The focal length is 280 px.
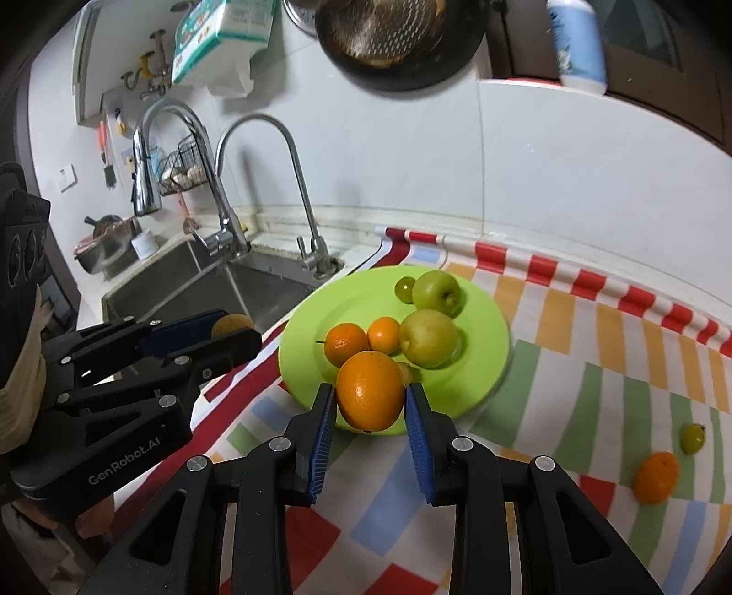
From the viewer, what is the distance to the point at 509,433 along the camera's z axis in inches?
7.23

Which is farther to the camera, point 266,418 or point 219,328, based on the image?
point 266,418

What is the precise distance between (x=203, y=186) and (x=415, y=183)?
0.74 m

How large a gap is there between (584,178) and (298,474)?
359 mm

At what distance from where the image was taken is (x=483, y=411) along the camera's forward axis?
203mm

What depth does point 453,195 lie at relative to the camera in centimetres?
33.9

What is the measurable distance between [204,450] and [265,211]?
1.774 feet

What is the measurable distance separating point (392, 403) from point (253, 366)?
215mm

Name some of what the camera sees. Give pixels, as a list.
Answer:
- small green fruit (692,437)

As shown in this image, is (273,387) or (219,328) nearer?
(219,328)

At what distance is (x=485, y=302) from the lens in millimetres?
276

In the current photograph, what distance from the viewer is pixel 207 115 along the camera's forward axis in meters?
0.49

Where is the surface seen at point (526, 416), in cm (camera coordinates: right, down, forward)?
(12.5, 8.1, 19.0)

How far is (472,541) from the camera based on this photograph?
0.04 m

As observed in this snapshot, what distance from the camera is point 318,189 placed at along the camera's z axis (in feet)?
1.53

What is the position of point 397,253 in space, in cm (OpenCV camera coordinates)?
(4.2, -9.3, 42.1)

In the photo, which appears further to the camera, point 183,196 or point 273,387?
point 183,196

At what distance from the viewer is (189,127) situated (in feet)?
1.21
